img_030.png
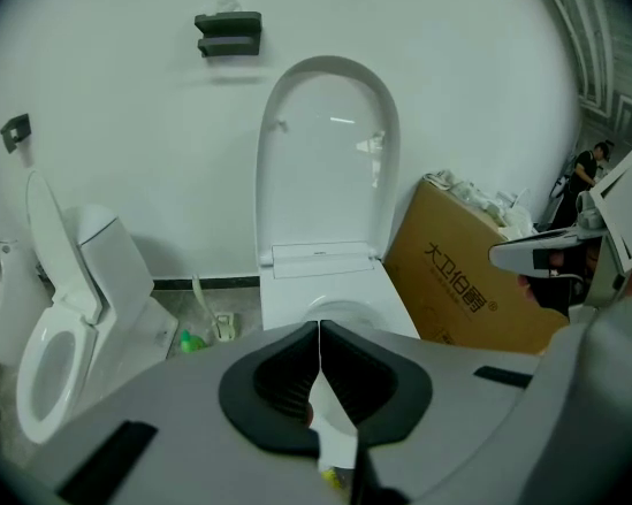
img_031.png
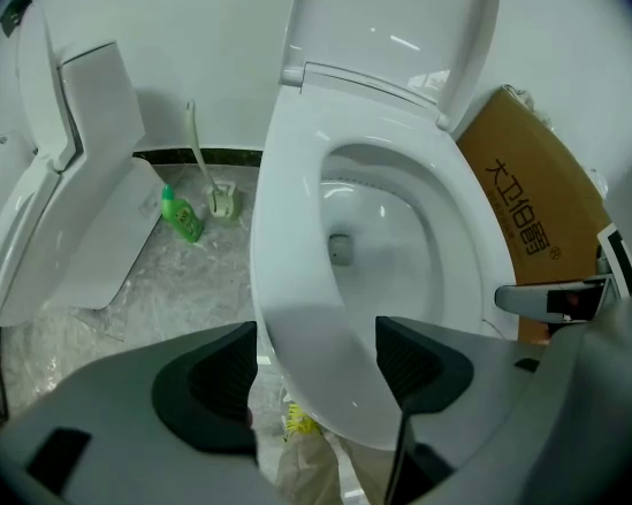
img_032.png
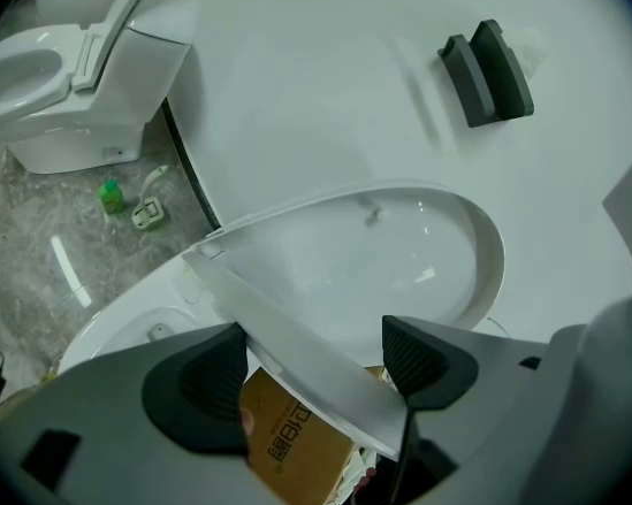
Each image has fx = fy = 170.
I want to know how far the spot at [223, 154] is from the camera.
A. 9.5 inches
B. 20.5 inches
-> B
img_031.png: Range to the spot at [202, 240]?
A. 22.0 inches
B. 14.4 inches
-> A
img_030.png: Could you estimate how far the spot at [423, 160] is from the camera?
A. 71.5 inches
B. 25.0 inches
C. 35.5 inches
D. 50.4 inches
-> B
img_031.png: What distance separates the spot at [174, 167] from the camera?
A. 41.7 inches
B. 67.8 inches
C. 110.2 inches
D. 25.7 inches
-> D
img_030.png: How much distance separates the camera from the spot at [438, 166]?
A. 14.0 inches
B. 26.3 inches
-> B
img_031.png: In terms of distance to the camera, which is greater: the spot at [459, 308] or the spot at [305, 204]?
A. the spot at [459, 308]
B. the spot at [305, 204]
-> A
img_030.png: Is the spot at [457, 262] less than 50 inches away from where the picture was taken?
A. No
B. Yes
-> B
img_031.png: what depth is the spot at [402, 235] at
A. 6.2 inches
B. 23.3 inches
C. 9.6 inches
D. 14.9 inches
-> D
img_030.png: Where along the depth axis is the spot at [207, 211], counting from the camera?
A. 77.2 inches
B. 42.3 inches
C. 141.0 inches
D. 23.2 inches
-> D
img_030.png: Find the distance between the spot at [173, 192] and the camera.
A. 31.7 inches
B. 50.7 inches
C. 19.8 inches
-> C
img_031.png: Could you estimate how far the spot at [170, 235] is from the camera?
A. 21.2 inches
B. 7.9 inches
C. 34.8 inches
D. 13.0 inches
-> A
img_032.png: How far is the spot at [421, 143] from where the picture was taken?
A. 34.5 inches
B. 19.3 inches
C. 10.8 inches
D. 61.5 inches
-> C
